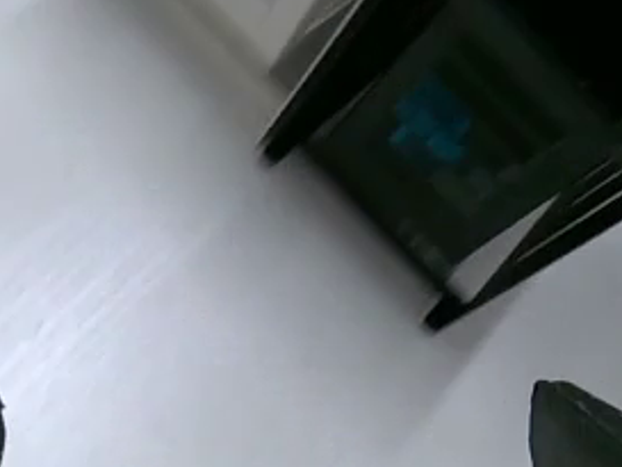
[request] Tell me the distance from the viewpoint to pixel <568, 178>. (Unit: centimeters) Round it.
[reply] 30 cm or so.
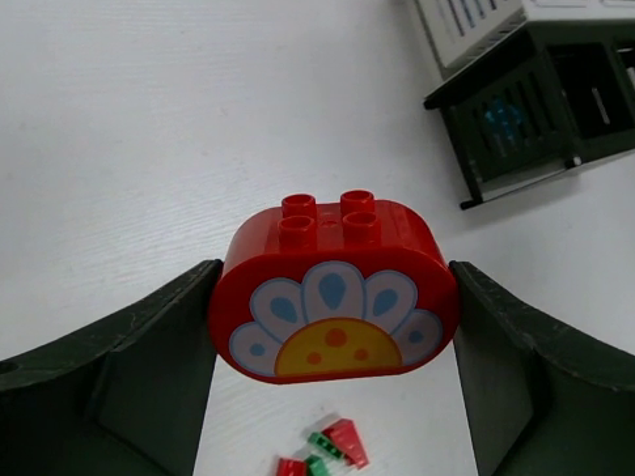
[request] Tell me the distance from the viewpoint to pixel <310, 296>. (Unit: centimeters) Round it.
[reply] 12 cm or so.
